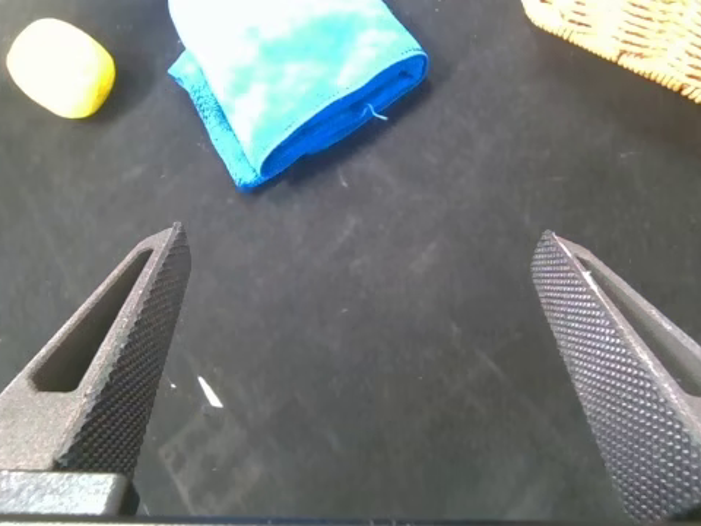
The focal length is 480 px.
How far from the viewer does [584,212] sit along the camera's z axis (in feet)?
0.73

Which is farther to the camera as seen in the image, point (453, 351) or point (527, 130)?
point (527, 130)

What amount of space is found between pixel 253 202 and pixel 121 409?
0.21 m

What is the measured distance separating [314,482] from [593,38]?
255mm

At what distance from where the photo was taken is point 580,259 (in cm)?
11.2

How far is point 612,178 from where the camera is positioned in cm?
22.5

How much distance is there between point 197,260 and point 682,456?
0.25 metres

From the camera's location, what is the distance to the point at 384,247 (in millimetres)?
247

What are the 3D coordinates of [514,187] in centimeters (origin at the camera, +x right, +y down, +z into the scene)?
(8.0, -3.7, 23.8)

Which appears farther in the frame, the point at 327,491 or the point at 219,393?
the point at 219,393

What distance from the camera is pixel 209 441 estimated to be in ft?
0.79

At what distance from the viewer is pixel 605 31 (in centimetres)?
23.3

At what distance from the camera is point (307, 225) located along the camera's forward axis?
0.872 feet

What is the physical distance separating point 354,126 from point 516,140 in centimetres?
8.8

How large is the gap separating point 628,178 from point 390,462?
0.553ft

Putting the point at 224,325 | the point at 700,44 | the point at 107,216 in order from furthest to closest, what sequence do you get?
the point at 107,216 > the point at 224,325 > the point at 700,44

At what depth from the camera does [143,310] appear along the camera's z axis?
0.10 meters

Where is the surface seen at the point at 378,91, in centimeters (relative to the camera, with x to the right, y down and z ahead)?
(1.5, -9.4, 26.3)

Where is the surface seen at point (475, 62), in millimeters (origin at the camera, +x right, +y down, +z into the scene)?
(69, -111, 267)

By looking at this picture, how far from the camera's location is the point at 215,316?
265 mm

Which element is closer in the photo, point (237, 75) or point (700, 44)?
point (700, 44)

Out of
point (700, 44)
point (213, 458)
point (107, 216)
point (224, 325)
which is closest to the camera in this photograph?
point (700, 44)

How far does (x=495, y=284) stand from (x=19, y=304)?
1.024 ft
